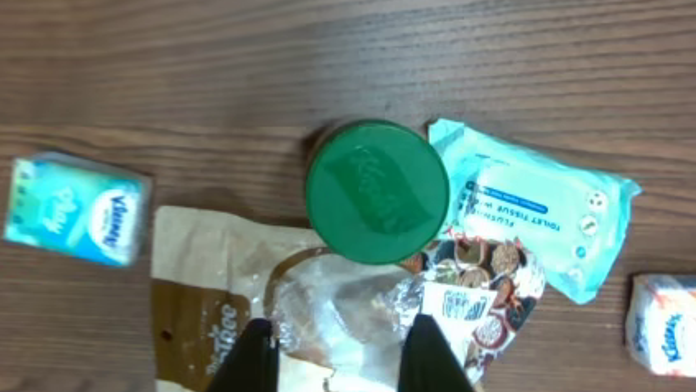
distance from camera to point x=89, y=376 = 33.6 cm
true distance point x=196, y=30 to point x=584, y=106 = 23.6 cm
distance between point x=88, y=126 and point x=89, y=376 = 16.0 cm
point x=584, y=106 z-depth = 32.8 cm
point x=479, y=285 camera range = 29.7 cm
Distance (point x=254, y=117, point x=479, y=285) = 15.9 cm
